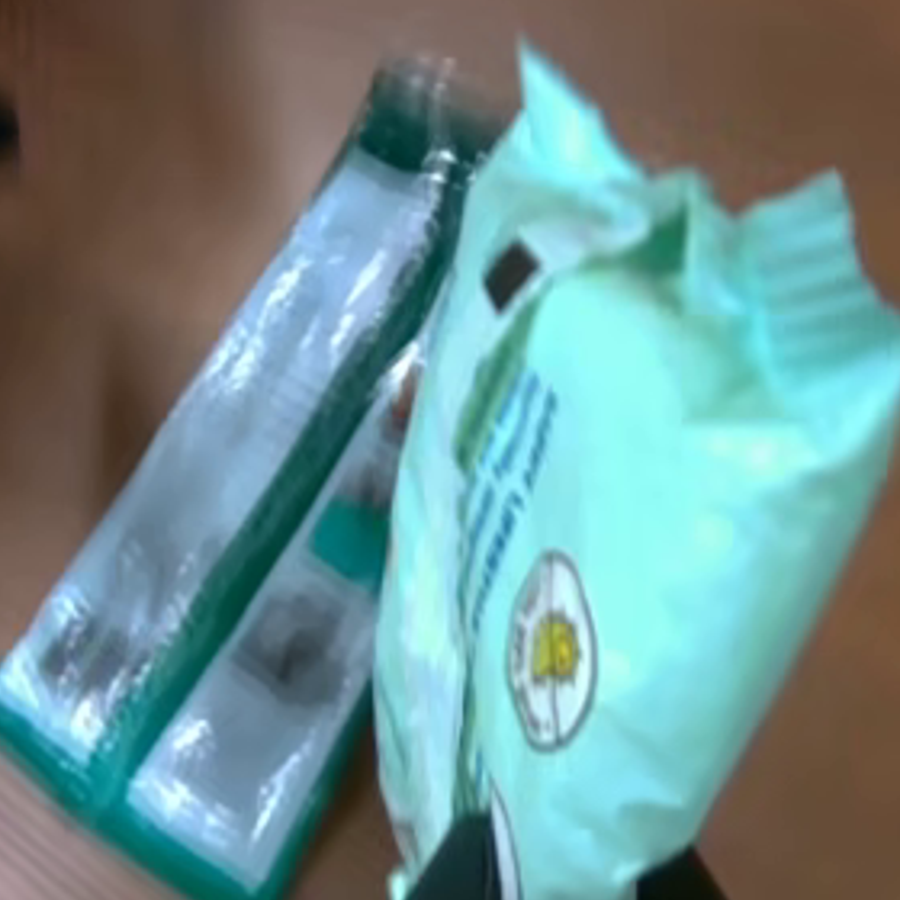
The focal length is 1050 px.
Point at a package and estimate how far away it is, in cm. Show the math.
Location: (104, 663)
Endpoints: (36, 772), (461, 109)
Apparent span = sqrt((461 - 36)**2 + (772 - 109)**2) = 788 px
Physical span ~ 29.6 cm
Distance = focal length * physical span / apparent span = 1050 * 29.6 / 788 = 39.4 cm
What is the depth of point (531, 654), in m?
0.08
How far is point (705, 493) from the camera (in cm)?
6.7
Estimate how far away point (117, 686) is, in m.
0.38
